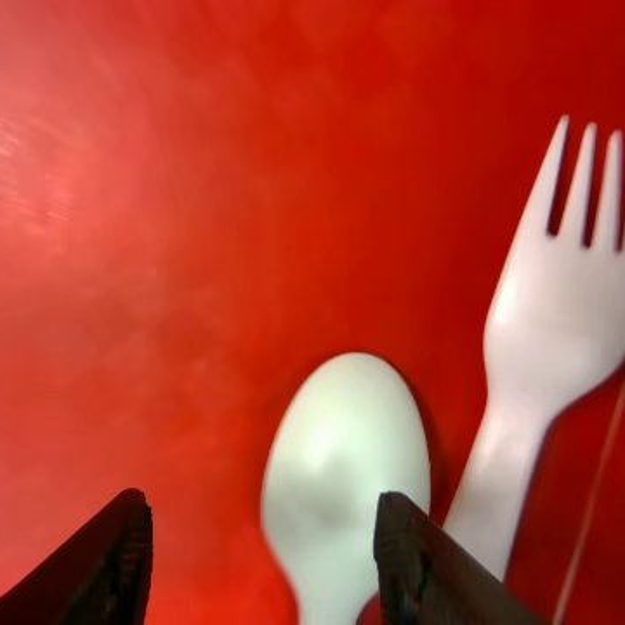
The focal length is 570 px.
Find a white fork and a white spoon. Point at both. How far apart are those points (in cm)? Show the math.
White fork: at (570, 294), depth ≈ 10.6 cm
White spoon: at (349, 453), depth ≈ 11.2 cm
Difference across the image ≈ 5.2 cm
Depth difference = 11.2 − 10.6 = 0.6 cm
Total distance = √(difference across the image² + depth difference²) = √(5.2² + 0.6²) = 5.2 cm
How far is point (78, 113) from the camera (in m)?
0.123
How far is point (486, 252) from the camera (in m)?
0.114
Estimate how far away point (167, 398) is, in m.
0.126
